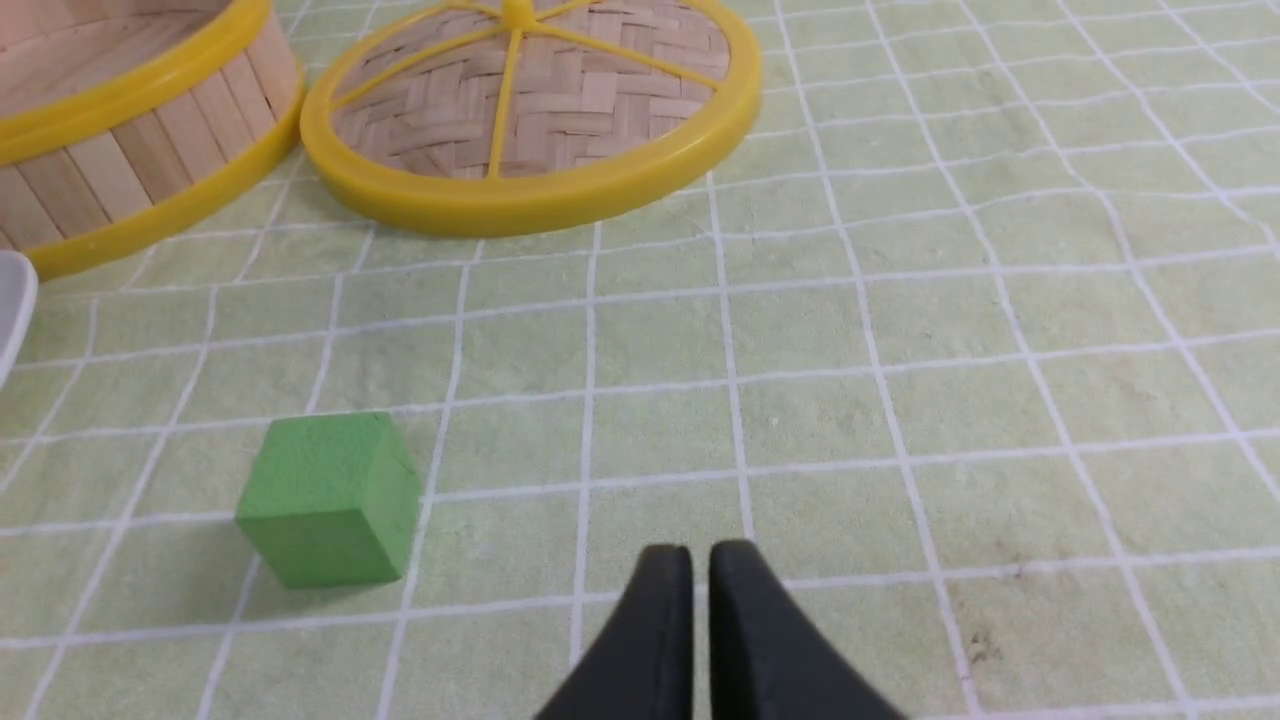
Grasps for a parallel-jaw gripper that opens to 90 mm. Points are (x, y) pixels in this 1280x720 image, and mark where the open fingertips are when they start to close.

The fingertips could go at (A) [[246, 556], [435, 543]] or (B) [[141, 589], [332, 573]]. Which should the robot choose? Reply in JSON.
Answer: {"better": "A", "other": "finger_hits_object"}

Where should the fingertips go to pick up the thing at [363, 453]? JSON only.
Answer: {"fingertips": [[234, 497], [484, 489]]}

